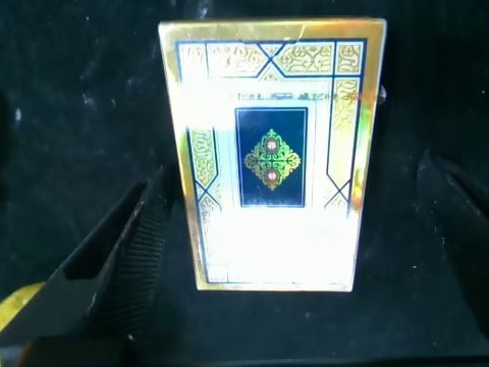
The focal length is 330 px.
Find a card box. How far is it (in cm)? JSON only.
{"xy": [274, 167], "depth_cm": 10.5}
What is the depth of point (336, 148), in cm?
10.2
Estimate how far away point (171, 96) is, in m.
0.096
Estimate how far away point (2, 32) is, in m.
0.106
